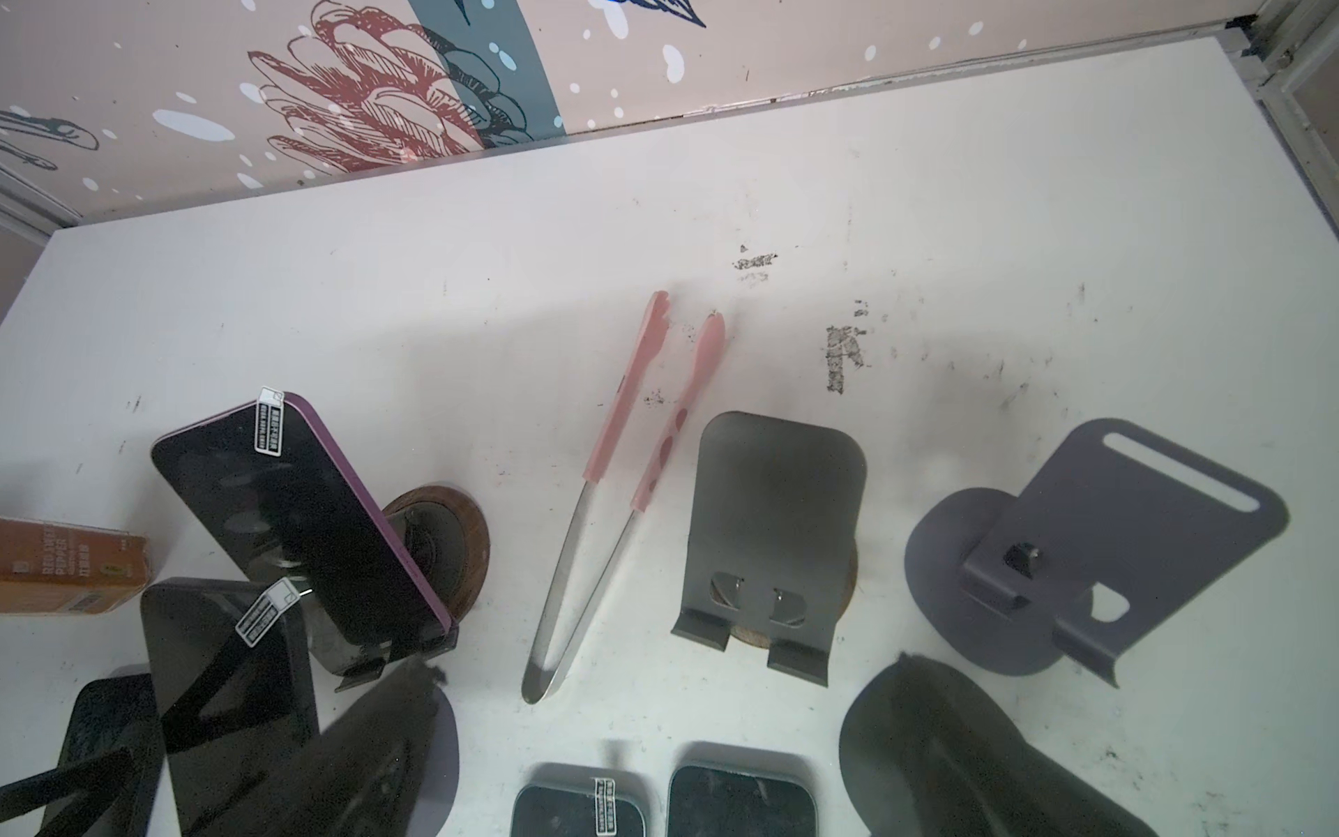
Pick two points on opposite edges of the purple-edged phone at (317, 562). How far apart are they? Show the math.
Physical size ≈ 13.0 cm
Opposite edges: (219, 414), (371, 643)
Apparent size = √((371 - 219)² + (643 - 414)²) = 275 px
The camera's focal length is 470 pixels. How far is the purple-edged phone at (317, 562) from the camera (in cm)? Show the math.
Depth = focal length × physical size / apparent size = 470 × 13.0 / 275 = 22.2 cm
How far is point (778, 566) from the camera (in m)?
0.202
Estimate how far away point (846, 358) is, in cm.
30.3
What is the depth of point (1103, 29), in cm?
36.8
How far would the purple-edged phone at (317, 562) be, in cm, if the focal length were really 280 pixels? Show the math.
Depth = focal length × physical size / apparent size = 280 × 13.0 / 275 = 13.2 cm
